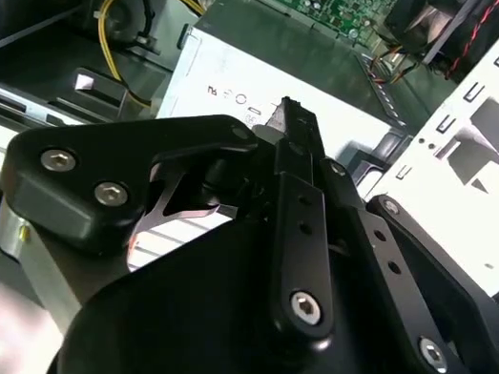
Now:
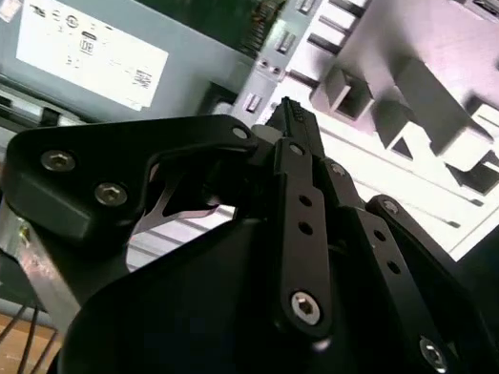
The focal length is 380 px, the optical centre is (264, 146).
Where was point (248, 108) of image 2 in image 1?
[397, 175]
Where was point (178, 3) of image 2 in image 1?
[324, 75]
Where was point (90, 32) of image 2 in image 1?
[255, 108]
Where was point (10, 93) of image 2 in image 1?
hidden
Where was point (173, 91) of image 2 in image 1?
hidden
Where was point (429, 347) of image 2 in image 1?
on the gripper
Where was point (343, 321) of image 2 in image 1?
on the gripper
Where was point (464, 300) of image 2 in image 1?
on the gripper
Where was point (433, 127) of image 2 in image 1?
out of view
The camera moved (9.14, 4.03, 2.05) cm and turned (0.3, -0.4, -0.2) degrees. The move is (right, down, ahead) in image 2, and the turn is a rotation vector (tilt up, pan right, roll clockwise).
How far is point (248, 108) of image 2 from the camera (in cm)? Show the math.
Same point in image 1: (397, 175)
Lens distortion: small
Corrected for the turn = (397, 175) rotated by (-0.3, 0.4, 0.2) degrees = (400, 178)
Parallax in x = 400 − 248 = 152 px
Pixels from centre = 400 − 264 = 136 px
Depth = (focal length × move right − pixels from centre × move ahead) / parallax = (380 × 9.14 − 136 × 2.05) / 152 = (3473.2 − 278.8) / 152 = 3194.4 / 152 = 21.0 cm
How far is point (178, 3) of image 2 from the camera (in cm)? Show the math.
Same point in image 1: (324, 75)
Lens distortion: small
Corrected for the turn = (324, 75) rotated by (-0.3, 0.4, 0.2) degrees = (327, 77)
Parallax in x = 327 − 178 = 149 px
Pixels from centre = 327 − 264 = 63 px
Depth = (focal length × move right − pixels from centre × move ahead) / parallax = (380 × 9.14 − 63 × 2.05) / 149 = (3473.2 − 129.15) / 149 = 3344.05 / 149 = 22.4 cm
